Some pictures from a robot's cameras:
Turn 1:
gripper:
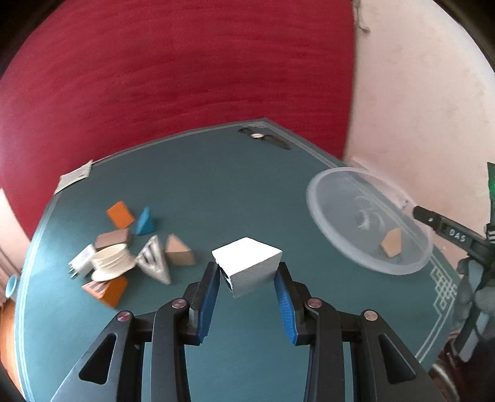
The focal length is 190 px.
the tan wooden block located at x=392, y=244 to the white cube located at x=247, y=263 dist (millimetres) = 237
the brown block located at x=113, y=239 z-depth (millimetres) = 224
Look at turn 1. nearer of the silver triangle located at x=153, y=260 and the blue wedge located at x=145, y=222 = silver triangle
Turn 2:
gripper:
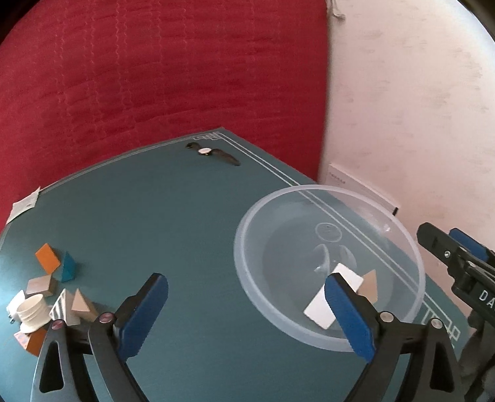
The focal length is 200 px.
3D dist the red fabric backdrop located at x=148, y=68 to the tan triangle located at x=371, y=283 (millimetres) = 671
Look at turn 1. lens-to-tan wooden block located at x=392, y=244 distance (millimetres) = 211
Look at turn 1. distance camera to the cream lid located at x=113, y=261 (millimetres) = 171
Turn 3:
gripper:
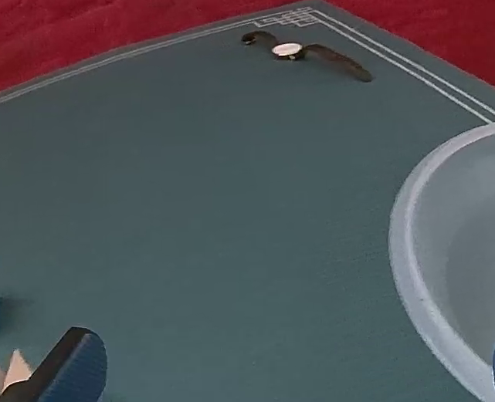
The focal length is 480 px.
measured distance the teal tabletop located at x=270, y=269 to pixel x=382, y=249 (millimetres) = 62
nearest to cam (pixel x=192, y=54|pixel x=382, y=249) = pixel x=382, y=249
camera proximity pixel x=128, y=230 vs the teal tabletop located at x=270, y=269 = teal tabletop located at x=270, y=269
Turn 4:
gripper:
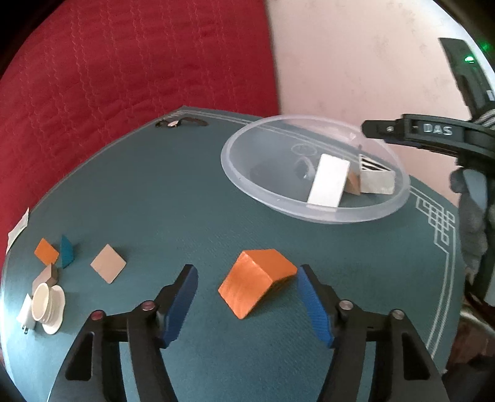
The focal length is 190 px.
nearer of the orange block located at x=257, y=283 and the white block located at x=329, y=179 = orange block
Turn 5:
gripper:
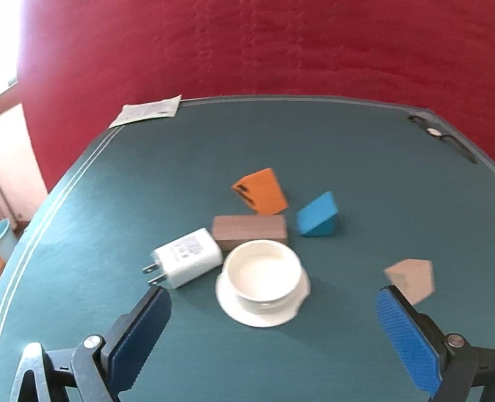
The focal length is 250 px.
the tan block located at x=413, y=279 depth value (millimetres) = 149
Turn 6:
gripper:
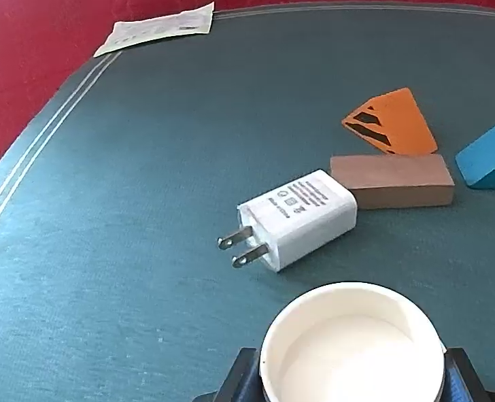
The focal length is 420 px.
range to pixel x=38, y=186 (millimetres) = 269
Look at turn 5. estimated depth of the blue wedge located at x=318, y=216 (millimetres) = 206
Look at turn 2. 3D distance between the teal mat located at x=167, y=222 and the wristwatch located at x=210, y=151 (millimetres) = 233
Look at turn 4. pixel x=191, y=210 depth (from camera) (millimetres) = 196
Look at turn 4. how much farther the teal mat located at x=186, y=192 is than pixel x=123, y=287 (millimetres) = 80
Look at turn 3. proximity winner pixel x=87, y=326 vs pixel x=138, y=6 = pixel x=87, y=326
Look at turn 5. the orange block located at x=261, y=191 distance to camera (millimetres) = 232
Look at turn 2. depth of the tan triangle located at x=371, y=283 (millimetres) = 167
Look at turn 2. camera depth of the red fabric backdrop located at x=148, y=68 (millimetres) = 432
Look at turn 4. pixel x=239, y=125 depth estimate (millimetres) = 353
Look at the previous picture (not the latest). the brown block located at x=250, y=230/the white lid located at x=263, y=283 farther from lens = brown block
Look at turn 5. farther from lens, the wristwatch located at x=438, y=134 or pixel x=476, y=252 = wristwatch located at x=438, y=134
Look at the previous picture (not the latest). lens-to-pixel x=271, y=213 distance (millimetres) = 232
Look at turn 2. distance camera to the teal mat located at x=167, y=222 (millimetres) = 270
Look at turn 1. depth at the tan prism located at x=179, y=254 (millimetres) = 199
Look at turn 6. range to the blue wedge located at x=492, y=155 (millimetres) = 194
